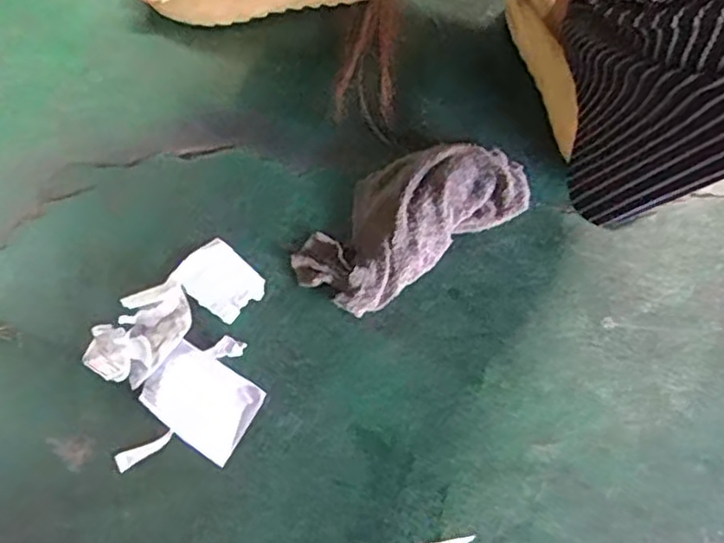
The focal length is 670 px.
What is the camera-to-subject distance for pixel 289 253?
23.90 inches

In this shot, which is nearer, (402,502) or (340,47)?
(402,502)

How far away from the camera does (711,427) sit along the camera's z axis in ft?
1.887

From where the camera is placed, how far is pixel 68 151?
0.632 m

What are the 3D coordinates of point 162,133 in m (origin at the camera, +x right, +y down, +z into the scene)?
(-0.188, -0.130, 0.631)

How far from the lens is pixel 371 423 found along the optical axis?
57.4cm

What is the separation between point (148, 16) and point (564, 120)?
0.415 metres

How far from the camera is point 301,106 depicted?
636 mm

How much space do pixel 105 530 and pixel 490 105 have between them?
51.3cm

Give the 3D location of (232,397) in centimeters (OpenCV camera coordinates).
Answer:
(-11.1, 10.8, 57.7)

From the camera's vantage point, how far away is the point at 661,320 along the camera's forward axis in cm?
60.2

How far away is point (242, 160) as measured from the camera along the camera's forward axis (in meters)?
0.627

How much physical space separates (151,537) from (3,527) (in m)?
0.121

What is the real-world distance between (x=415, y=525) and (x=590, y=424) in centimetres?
17.2

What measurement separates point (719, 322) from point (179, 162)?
512mm

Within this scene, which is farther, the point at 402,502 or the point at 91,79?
the point at 91,79

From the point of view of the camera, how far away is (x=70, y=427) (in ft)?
1.851

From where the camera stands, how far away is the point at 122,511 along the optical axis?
55.4 cm

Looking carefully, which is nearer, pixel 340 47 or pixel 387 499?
pixel 387 499

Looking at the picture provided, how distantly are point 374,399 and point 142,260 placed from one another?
0.787 ft

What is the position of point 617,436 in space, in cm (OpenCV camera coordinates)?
(21.7, 14.0, 57.2)
